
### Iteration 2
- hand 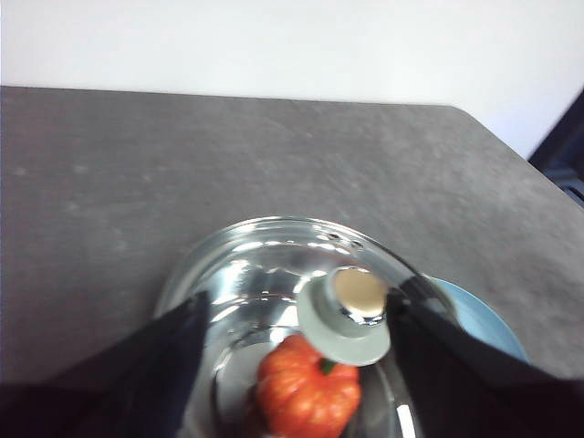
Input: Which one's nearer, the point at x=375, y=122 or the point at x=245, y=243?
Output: the point at x=245, y=243
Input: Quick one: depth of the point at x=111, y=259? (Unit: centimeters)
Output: 45.4 centimeters
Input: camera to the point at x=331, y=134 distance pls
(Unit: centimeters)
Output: 81.9 centimeters
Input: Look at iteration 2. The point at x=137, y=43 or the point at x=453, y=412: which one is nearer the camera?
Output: the point at x=453, y=412
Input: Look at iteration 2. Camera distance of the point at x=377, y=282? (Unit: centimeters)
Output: 27.4 centimeters

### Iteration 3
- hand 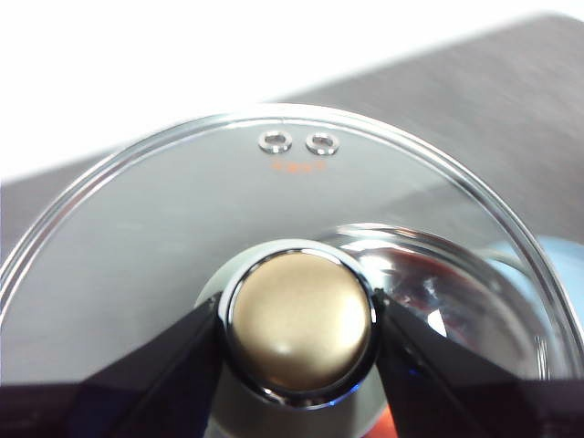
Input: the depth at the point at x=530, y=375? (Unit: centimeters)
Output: 29.0 centimeters
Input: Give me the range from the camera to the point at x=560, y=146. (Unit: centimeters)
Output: 66.0 centimeters
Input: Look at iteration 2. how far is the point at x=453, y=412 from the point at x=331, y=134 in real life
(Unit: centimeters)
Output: 76.0 centimeters
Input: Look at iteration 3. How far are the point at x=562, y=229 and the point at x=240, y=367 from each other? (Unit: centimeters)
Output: 57.0 centimeters
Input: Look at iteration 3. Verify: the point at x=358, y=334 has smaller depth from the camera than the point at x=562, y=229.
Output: yes
